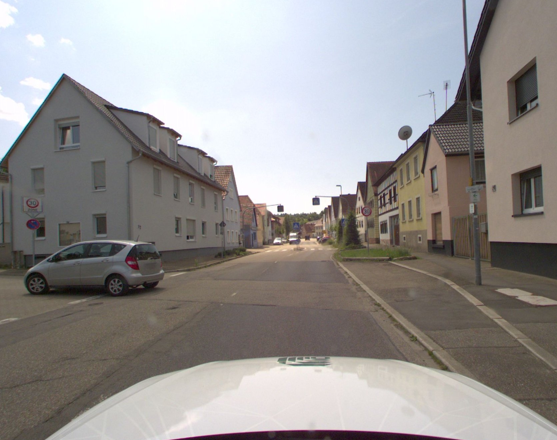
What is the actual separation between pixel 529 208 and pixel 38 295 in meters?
14.6

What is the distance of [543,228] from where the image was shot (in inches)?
313

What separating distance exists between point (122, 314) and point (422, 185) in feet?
64.4

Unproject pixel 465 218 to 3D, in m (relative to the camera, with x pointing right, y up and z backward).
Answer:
(8.64, 0.06, -14.30)

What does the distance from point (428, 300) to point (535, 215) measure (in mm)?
4398

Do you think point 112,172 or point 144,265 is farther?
point 112,172

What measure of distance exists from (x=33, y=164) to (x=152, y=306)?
1856 cm

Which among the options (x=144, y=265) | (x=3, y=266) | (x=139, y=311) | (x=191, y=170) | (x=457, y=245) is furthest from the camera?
(x=191, y=170)

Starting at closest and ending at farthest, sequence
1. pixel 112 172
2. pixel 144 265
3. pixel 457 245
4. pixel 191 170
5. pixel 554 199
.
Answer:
pixel 554 199, pixel 144 265, pixel 457 245, pixel 112 172, pixel 191 170

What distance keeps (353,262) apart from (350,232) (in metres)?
16.4

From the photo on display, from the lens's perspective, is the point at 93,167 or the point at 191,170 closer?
the point at 93,167

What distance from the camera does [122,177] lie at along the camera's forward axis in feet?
62.1

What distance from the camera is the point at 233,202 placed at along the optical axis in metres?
40.0

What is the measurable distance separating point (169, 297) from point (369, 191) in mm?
40925

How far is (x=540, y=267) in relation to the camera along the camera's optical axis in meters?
8.13

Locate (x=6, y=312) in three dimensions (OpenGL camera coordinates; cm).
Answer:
(-606, -206, -759)

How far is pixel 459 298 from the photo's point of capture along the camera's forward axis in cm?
664

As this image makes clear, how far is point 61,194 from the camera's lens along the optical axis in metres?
20.1

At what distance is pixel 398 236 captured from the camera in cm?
2892

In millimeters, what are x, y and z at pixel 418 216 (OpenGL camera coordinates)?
(10006, 246, -22356)

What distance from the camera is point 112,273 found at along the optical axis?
9.46 metres

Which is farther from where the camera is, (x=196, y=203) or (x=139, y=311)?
(x=196, y=203)

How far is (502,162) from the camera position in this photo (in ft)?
32.6
